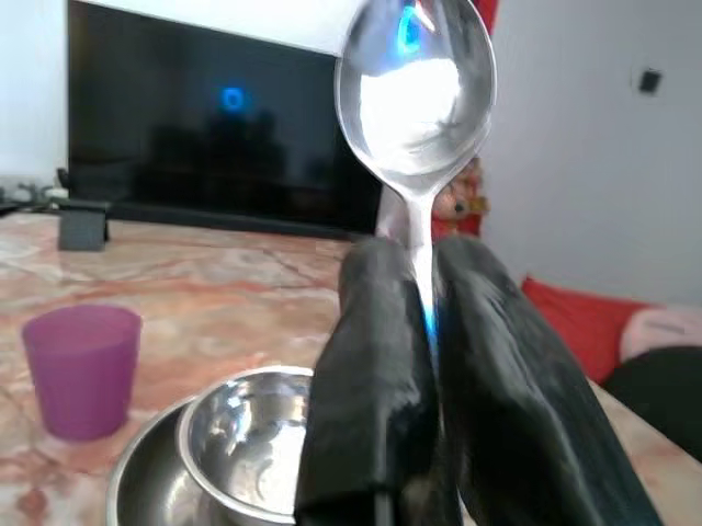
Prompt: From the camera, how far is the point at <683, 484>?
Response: 39 centimetres

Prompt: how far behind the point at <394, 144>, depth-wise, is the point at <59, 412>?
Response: 17 centimetres

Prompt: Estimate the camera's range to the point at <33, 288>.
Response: 55 centimetres

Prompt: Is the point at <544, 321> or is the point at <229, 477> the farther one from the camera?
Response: the point at <229, 477>

